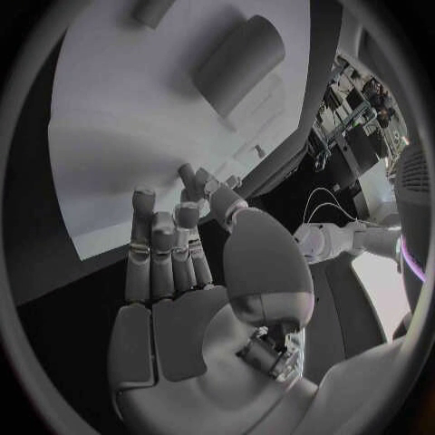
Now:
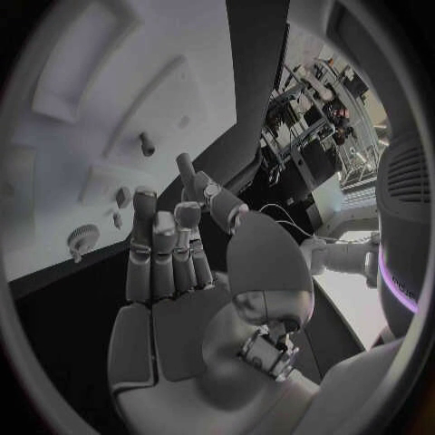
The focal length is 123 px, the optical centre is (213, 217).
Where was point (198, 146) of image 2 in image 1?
[273, 146]
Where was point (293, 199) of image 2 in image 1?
[339, 186]
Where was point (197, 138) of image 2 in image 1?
[275, 142]
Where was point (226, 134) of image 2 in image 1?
[289, 136]
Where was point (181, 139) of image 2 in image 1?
[268, 144]
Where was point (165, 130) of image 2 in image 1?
[264, 141]
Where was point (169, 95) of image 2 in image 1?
[273, 124]
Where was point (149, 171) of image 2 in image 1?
[246, 164]
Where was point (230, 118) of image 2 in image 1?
[294, 126]
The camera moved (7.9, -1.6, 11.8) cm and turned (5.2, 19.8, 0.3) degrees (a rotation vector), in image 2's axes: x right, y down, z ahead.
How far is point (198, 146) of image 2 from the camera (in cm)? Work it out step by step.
Match in image 1: (273, 146)
Lens distortion: too large to triangulate
Depth by eye ~ 21.0 cm
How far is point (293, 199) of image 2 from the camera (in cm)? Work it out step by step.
Match in image 1: (339, 186)
Lens distortion: too large to triangulate
Depth by eye ~ 110.1 cm
